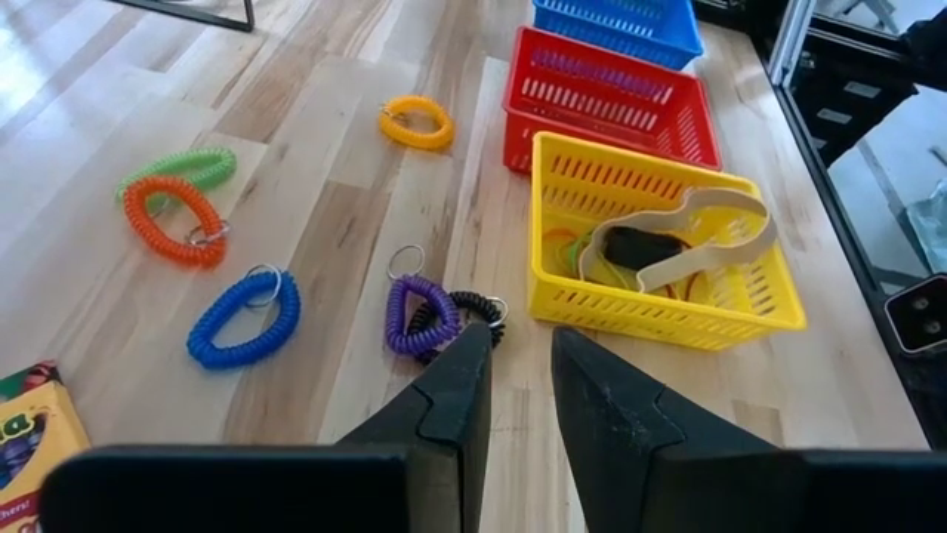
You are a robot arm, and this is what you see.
The yellow basket at (600, 182) is the target; the vertical direction the red basket at (586, 94) needs to travel in the image is down.
The sideways direction that takes the gripper away from the red basket at (586, 94) is left.
Compared with the yellow basket at (600, 182), the jaws are further to the left in the image.
